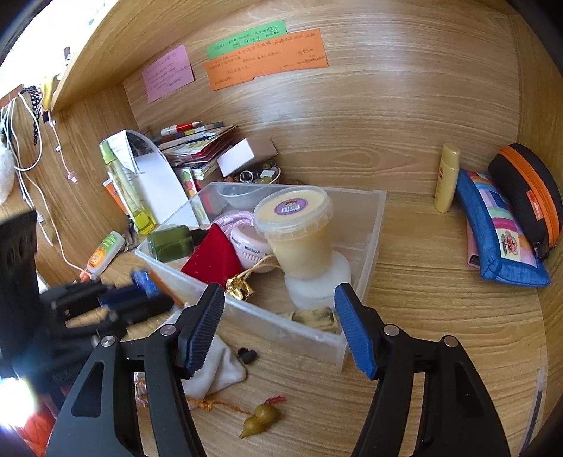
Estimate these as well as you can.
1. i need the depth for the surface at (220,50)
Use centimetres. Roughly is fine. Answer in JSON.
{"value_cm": 26}
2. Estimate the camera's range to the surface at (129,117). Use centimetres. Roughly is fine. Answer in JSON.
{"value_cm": 39}
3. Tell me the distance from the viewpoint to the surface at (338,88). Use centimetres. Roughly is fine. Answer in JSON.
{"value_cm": 25}
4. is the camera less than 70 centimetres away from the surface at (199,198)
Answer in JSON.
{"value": true}
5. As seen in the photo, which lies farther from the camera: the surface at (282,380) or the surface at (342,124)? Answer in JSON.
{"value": "surface at (342,124)"}
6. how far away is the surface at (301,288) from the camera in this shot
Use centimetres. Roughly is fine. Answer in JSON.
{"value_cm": 19}
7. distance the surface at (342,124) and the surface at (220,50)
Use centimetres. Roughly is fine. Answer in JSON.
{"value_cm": 24}
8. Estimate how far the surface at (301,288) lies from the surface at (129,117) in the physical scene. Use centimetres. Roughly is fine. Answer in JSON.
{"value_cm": 55}
